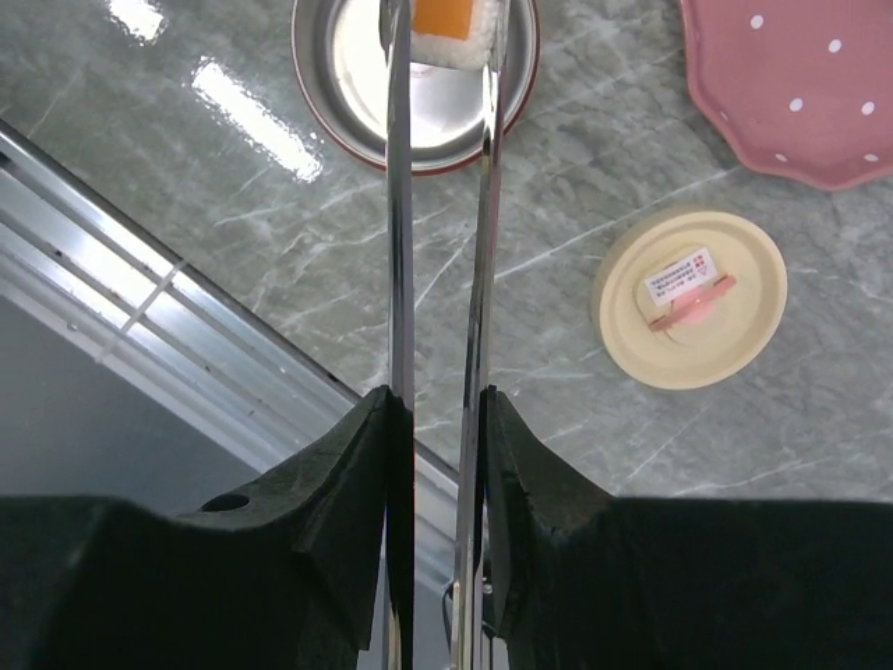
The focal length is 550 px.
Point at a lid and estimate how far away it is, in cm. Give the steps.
Position in the image: (689, 292)
Edges: (592, 298), (784, 298)
Apparent size = 784 - 592 = 192 px
Physical size: about 11.7 cm
Depth = focal length * physical size / apparent size = 550 * 11.7 / 192 = 33.5 cm
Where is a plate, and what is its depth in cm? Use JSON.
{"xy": [789, 76], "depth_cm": 29.5}
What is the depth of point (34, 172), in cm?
31.4
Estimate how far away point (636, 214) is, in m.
0.331
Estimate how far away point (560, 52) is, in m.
0.297
